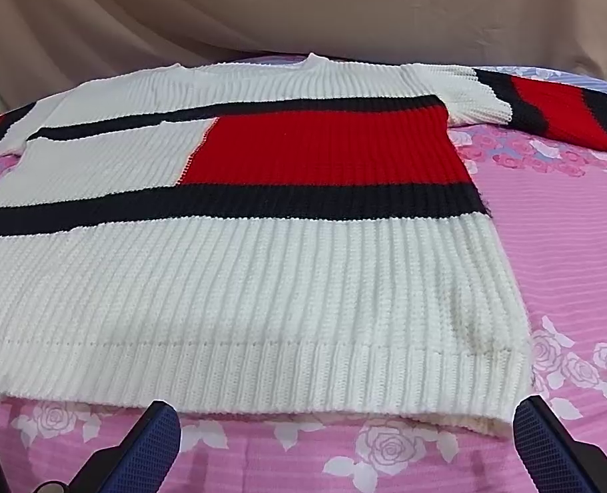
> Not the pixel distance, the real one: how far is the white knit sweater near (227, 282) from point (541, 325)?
About 15.5 cm
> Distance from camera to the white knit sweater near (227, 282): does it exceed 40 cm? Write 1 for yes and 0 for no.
0
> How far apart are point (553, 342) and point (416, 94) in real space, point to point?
About 33.2 cm
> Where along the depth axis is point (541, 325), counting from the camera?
About 17.3 cm
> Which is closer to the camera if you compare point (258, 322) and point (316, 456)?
Point (316, 456)
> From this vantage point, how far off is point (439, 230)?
About 23.2 cm
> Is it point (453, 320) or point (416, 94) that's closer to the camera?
Point (453, 320)
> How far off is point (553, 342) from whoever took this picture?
About 16.4 cm
